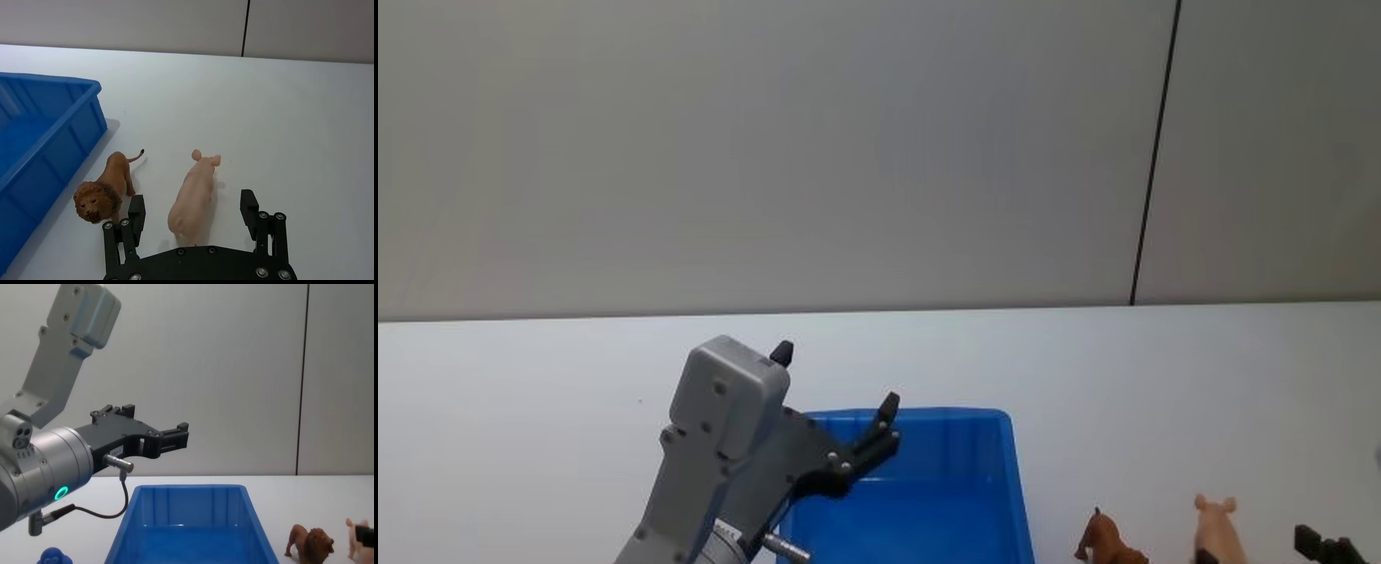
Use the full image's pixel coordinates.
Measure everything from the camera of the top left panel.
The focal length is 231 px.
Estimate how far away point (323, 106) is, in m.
0.352
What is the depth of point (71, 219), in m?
0.239
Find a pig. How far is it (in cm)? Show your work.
Position in the image: (196, 189)
Endpoints: (179, 190), (210, 202)
Size in pixels = √((210 - 179)² + (202 - 190)²) = 33 px
Real size ≈ 3.0 cm
Distance from the camera = focal length · real size / size in pixels = 231 · 3.0 / 33 = 21.0 cm
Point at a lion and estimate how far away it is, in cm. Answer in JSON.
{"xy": [108, 187], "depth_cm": 19.2}
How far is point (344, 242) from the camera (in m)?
0.213
